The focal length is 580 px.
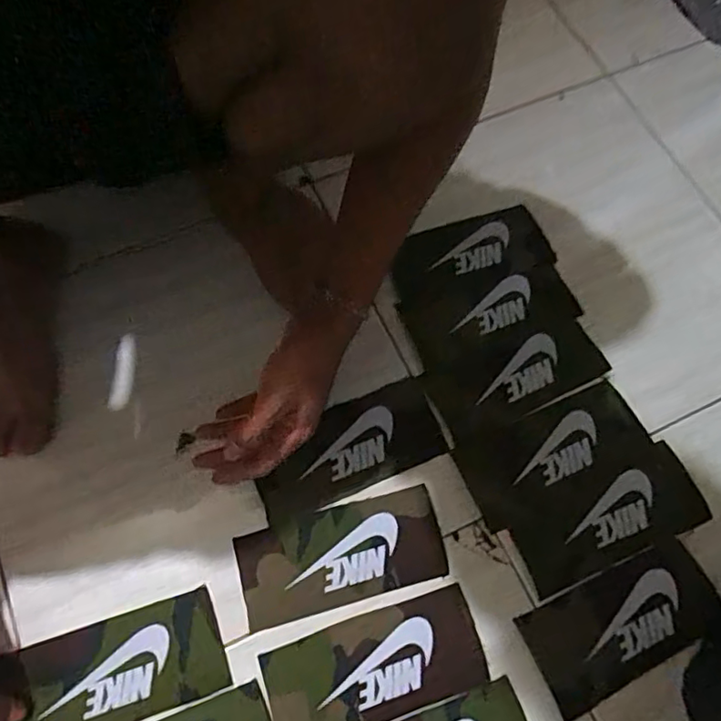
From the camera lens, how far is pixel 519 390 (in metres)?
0.564

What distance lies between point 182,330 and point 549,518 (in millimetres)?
401

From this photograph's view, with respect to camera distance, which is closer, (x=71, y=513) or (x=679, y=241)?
(x=71, y=513)

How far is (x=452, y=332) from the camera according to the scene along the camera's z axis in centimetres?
58.8

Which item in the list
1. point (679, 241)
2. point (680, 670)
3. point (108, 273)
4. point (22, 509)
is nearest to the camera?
point (680, 670)

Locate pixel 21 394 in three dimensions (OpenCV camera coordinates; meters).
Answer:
(-0.302, 0.030, 0.516)

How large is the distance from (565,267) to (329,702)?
497 millimetres

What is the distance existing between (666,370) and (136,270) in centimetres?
60.6

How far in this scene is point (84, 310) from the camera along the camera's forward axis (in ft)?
1.918

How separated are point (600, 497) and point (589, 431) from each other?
0.060m

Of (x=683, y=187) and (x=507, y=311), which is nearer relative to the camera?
(x=507, y=311)

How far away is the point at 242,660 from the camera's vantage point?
1.554 feet

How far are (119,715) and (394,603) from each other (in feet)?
0.767

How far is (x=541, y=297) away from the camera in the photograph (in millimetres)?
603

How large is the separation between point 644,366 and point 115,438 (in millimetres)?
605

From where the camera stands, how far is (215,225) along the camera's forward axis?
614mm

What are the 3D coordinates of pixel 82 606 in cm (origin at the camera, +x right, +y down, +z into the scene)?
(-23.7, 21.0, 49.5)

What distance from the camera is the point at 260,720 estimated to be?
1.505 feet

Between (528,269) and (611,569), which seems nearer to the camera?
(611,569)

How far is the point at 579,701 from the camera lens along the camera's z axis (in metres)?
0.469

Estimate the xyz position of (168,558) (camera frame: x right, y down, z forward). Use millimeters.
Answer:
(-167, 173, 507)

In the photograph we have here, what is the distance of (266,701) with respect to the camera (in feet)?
1.521

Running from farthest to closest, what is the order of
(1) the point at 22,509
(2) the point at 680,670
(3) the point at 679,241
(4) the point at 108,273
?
1. (3) the point at 679,241
2. (4) the point at 108,273
3. (1) the point at 22,509
4. (2) the point at 680,670
